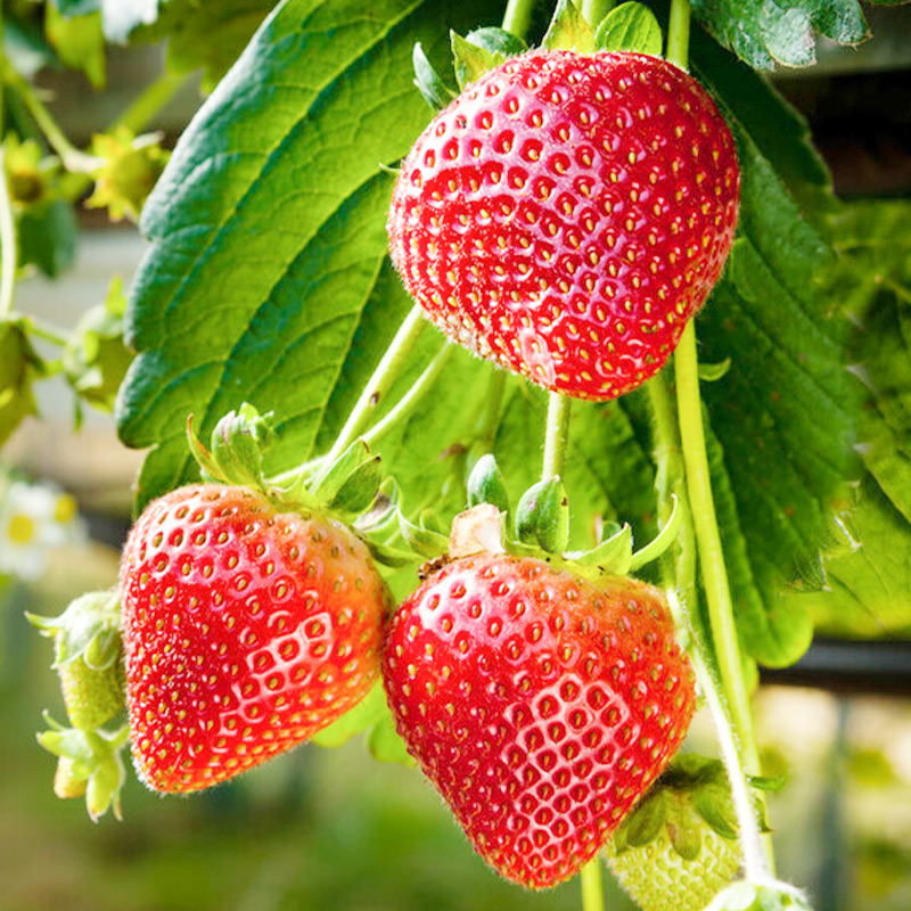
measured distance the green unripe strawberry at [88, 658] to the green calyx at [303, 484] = 43 mm.
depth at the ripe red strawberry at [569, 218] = 199 mm.
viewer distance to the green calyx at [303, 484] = 221 mm.
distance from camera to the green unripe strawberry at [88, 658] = 242 mm.
